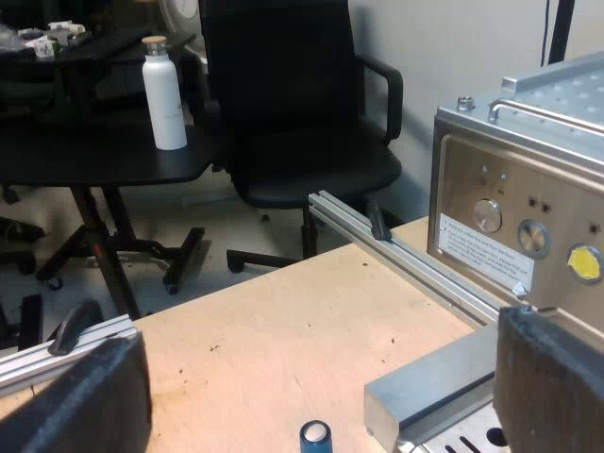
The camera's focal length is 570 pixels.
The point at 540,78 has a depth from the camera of 358 millimetres.
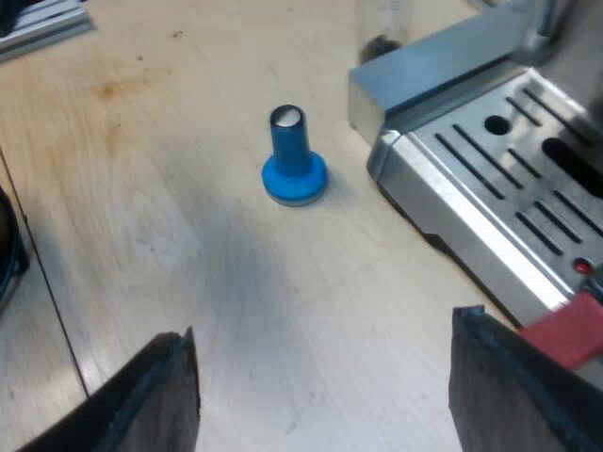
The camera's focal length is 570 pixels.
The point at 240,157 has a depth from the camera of 464 millimetres.
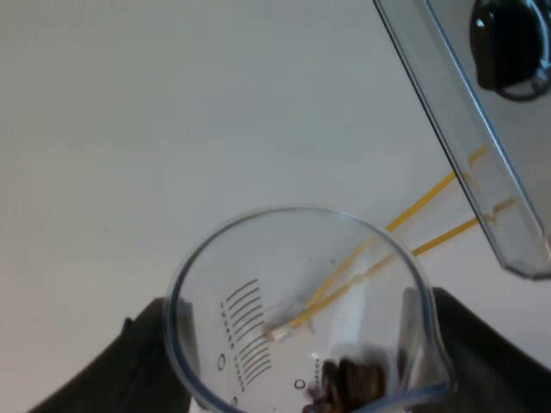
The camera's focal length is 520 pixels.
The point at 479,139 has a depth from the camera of 166 millimetres.
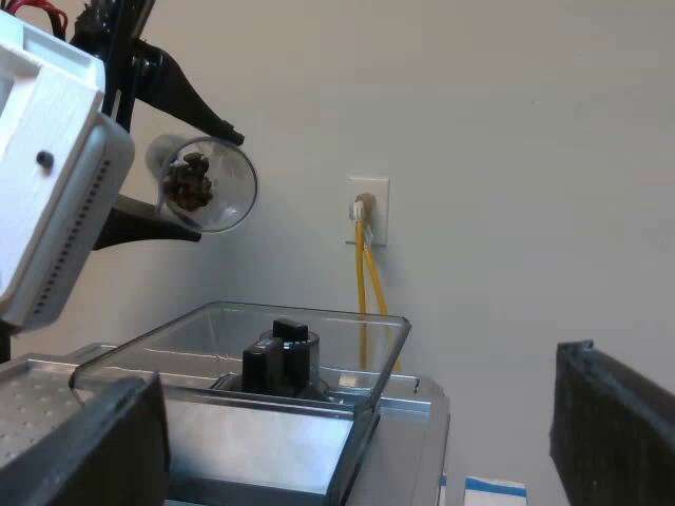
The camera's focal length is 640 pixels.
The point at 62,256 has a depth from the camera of 243 millimetres.
